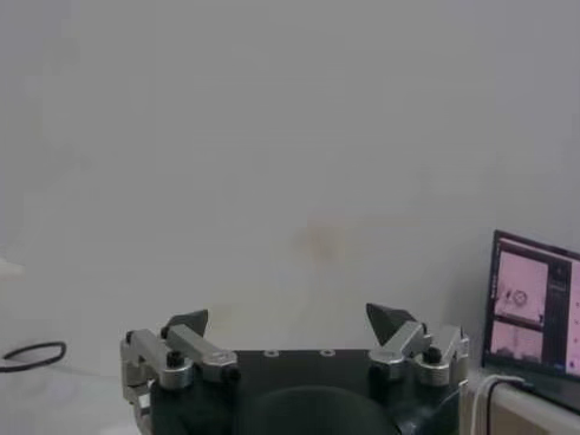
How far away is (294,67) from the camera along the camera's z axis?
2.566 ft

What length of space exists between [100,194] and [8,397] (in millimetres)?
341

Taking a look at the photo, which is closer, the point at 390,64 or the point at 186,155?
the point at 186,155

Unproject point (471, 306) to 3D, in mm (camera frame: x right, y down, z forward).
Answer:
(381, 187, 827)

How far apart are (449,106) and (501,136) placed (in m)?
0.14

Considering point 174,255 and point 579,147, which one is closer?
point 174,255

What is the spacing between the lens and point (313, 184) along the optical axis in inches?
30.23

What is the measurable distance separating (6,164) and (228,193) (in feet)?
1.27

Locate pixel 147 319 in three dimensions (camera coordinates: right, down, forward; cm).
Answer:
(-25.4, 18.1, 67.5)

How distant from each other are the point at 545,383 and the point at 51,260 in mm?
842

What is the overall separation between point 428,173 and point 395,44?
280 mm

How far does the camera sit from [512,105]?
889mm

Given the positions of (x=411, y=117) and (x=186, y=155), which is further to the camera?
(x=411, y=117)

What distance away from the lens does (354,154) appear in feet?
2.60

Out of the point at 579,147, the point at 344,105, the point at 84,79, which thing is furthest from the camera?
the point at 579,147

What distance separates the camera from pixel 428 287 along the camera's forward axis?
80.6cm

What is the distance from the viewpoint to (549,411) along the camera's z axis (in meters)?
0.49

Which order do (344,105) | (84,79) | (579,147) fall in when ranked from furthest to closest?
(579,147) > (344,105) > (84,79)

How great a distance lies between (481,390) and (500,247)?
0.933ft

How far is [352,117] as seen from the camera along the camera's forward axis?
0.80m

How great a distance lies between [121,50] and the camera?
28.01 inches

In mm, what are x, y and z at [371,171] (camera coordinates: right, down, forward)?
(164, -91, 798)

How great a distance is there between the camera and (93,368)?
64.1 cm
